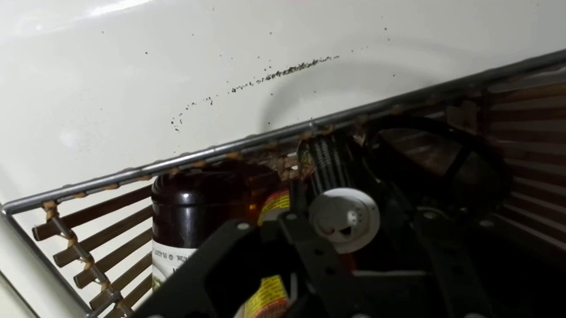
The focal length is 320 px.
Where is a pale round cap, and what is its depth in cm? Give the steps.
Pixel: (345, 218)
Edge pixels: (322, 193), (370, 241)
Size in the image = √((370 - 322)² + (241 - 193)²) = 68 px
Physical size ≈ 3.5 cm
Depth = focal length × physical size / size in the image = 320 × 3.5 / 68 = 16.5 cm
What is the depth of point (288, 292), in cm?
12.7
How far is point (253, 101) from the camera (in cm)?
24.3
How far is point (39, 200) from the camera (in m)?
0.167
